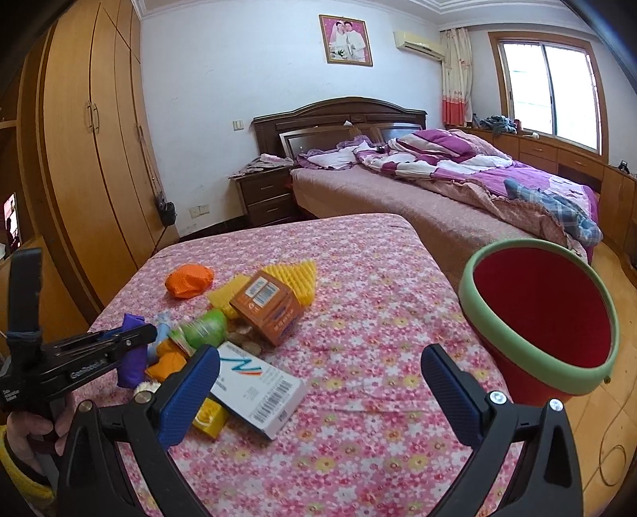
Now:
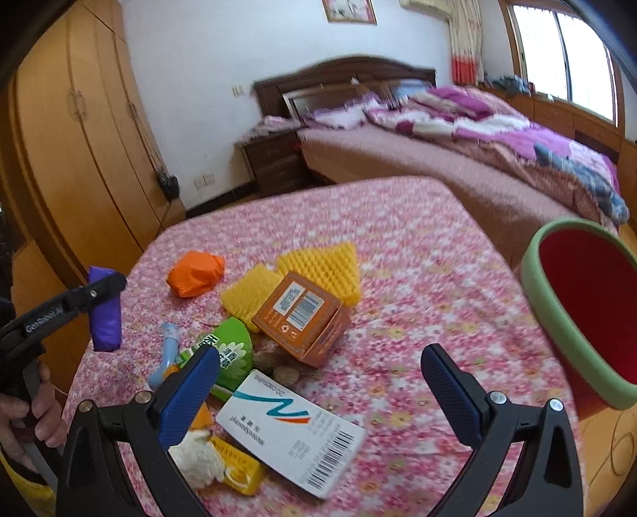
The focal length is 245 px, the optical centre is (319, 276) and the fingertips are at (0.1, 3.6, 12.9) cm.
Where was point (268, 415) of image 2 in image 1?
[232, 370]
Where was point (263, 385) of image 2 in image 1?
[232, 350]
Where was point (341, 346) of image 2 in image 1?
[295, 332]
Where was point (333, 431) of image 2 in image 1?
[277, 381]
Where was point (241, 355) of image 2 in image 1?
[219, 330]
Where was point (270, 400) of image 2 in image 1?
[235, 360]
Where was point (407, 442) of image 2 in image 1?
[339, 400]
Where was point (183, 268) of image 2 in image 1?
[180, 273]
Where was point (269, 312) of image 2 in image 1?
[242, 296]
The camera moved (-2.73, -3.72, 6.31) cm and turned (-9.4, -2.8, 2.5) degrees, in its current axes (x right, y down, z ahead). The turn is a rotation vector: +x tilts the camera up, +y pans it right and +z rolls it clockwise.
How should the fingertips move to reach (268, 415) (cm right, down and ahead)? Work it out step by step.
Same point in image 1: (232, 370)
Lens distortion: too large to triangulate
Depth by eye ≈ 13.2 cm
Right of the camera ≈ -3.2 cm
Down from the camera ≈ 8.7 cm
From the fingertips = (right, down, depth) - fingertips = (-3.2, 8.7, 13.2) - (0.1, 3.6, 12.9) = (-3.3, 5.1, 0.3) cm
Is that point where the fingertips would close? no
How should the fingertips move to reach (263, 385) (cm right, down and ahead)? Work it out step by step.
Same point in image 1: (232, 350)
Lens distortion: small
With the camera's turn undone = (232, 350) rotated by (9.4, 2.8, -2.5) degrees = (250, 310)
Parallax in y = 310 - 385 = -75 px
Pixels from centre = 310 - 276 = 34 px
Depth = (focal length · move down - pixels from centre · move ahead) / parallax = (245 · (-3.72) - 34 · 6.31) / (-75) = (-911.4 - 214.54) / (-75) = -1125.94 / (-75) = 15.0 cm
Right of the camera ≈ -3.8 cm
Down from the camera ≈ 7.4 cm
From the fingertips = (right, down, depth) - fingertips = (-3.8, 7.4, 15.0) - (0.1, 3.6, 12.9) = (-3.9, 3.8, 2.1) cm
Is that point where the fingertips would close? no
